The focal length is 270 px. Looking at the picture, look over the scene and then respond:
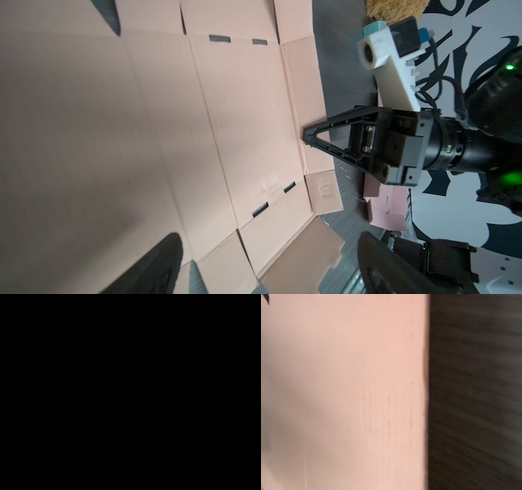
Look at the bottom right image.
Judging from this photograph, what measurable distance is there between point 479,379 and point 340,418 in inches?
2.76

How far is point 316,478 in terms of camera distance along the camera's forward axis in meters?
0.15

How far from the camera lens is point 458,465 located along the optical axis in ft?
0.29

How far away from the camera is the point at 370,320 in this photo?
10.5 cm

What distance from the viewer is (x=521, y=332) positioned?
0.224 ft

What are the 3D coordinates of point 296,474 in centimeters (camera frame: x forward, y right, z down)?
(18.1, -5.9, 5.0)

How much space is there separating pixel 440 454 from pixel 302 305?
0.10 m

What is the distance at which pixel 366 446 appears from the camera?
11.4cm

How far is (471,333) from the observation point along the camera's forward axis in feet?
0.26

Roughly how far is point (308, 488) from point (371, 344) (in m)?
0.10

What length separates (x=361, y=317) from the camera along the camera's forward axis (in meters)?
0.11

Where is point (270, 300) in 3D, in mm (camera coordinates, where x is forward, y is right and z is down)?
(183, -74, -53)

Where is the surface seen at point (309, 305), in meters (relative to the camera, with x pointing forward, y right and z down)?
(0.143, -0.040, -0.040)

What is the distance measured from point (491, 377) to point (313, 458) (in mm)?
113

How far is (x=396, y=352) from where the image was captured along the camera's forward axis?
0.10 metres

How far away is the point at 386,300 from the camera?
97 millimetres
